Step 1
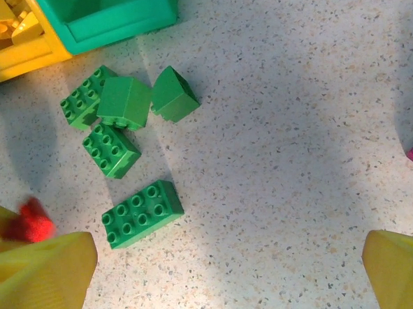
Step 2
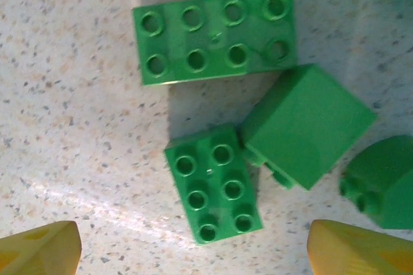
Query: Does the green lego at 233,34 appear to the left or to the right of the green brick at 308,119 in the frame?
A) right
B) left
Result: B
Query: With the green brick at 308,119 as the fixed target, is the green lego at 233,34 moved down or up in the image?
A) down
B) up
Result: A
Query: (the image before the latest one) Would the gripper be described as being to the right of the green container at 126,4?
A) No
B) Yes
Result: B
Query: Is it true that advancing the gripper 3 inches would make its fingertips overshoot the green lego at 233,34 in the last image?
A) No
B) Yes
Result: B
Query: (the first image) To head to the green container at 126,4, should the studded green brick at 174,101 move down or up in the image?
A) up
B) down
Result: A
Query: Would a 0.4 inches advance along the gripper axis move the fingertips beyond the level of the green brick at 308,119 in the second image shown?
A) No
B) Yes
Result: A
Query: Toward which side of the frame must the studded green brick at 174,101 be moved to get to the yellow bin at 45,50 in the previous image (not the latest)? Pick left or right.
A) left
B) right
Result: A
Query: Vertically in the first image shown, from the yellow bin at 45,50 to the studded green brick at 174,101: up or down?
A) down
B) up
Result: A
